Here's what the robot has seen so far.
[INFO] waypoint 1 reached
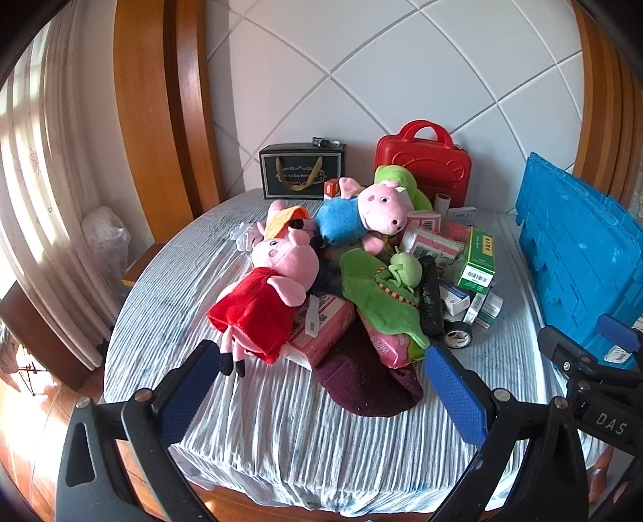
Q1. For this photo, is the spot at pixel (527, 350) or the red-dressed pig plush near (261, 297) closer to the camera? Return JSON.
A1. {"result": "red-dressed pig plush near (261, 297)"}

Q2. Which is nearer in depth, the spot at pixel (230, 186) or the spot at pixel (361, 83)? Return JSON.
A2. {"result": "spot at pixel (361, 83)"}

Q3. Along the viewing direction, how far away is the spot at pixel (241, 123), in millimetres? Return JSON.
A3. {"result_mm": 702}

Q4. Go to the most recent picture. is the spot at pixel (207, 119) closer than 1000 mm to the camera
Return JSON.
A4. {"result": true}

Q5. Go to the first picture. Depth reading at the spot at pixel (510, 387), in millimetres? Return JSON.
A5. {"result_mm": 302}

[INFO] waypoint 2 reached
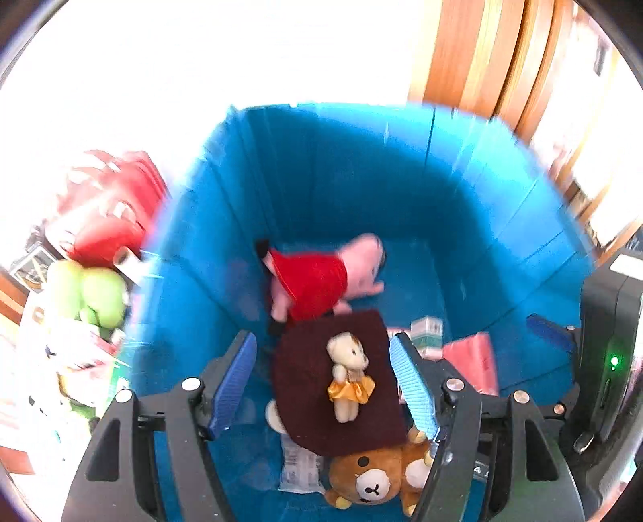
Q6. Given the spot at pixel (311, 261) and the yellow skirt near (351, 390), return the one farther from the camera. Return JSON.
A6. {"result": "spot at pixel (311, 261)"}

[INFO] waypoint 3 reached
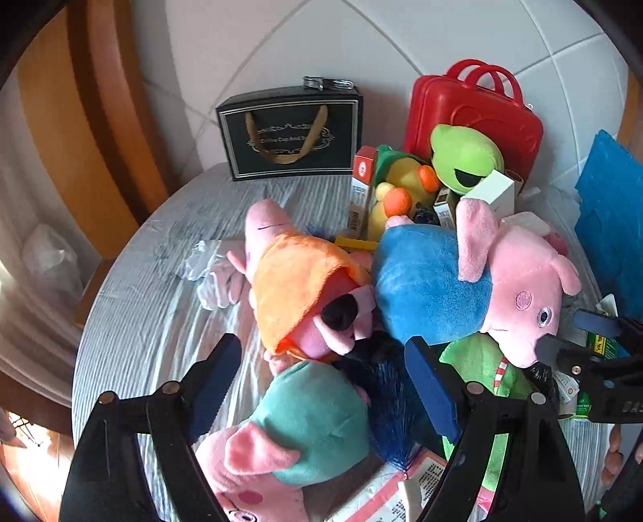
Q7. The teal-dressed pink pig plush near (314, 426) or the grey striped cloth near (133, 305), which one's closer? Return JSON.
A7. {"result": "teal-dressed pink pig plush"}

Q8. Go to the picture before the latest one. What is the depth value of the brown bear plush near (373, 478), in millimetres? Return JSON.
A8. {"result_mm": 207}

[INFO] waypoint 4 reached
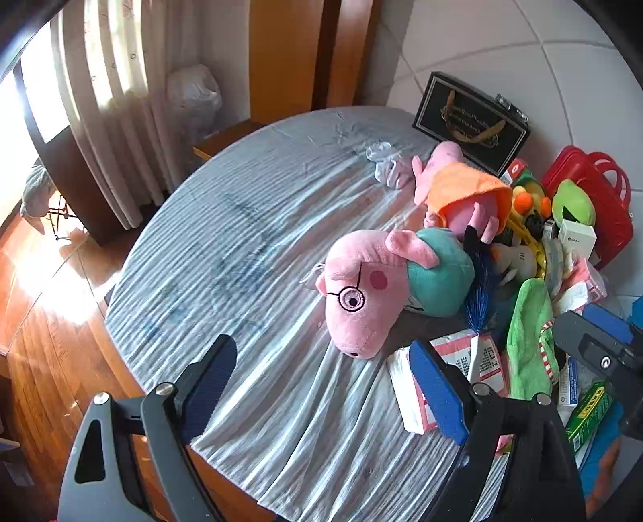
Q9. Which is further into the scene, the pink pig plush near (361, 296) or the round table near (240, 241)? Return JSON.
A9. {"result": "round table"}

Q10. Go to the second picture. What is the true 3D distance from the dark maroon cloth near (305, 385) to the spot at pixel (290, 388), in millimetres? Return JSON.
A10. {"result_mm": 18}

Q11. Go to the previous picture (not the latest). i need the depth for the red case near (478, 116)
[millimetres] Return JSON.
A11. {"result_mm": 294}

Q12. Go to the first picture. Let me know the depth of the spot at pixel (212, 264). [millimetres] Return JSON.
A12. {"result_mm": 561}

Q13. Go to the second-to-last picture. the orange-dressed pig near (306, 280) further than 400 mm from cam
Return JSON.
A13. {"result": false}

